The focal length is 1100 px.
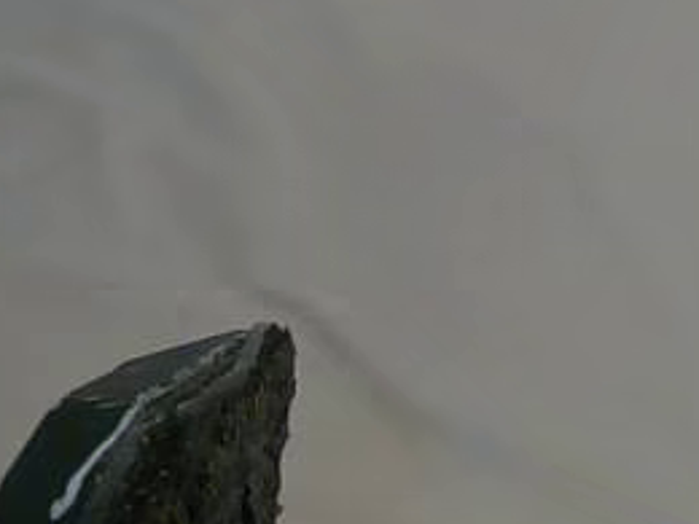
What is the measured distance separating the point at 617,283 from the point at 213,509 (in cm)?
41.3

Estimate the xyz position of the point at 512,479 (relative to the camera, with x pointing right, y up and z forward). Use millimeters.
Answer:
(63, -85, 421)

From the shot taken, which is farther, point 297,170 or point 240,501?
point 297,170

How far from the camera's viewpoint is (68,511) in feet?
0.233

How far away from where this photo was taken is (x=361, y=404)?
1.503 feet

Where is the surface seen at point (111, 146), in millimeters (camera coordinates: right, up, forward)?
(-124, 62, 608)

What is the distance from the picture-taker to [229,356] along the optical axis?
0.098 meters

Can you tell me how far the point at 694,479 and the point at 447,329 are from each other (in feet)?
0.413

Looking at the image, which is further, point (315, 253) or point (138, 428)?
point (315, 253)

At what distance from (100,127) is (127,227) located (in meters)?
0.096

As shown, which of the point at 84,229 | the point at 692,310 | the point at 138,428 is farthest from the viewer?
the point at 84,229

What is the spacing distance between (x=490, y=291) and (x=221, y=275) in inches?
4.94

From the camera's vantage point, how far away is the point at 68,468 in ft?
0.246

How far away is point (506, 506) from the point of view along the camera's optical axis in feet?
1.357

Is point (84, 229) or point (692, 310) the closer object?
point (692, 310)

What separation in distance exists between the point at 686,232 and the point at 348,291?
0.522ft

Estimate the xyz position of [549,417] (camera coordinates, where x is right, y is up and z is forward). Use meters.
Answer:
(0.081, -0.063, 0.437)

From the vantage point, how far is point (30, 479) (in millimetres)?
75

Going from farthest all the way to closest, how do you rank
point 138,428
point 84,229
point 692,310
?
point 84,229 > point 692,310 > point 138,428

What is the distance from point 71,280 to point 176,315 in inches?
2.31

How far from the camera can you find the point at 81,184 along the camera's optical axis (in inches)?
23.04

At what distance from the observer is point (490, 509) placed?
0.414 metres

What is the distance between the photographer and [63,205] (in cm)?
57.4
